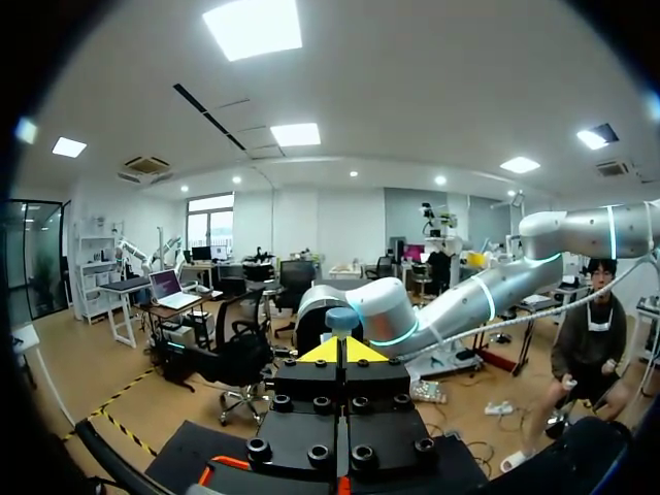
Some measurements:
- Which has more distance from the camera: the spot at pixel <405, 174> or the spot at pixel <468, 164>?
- the spot at pixel <405, 174>
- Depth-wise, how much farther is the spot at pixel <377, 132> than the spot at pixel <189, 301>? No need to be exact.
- 3 ft
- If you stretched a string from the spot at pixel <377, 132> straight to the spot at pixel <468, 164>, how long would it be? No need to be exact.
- 6 ft
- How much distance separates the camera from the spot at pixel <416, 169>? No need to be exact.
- 12 ft
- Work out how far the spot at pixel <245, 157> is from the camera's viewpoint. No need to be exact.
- 10 ft
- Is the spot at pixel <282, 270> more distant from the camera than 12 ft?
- no
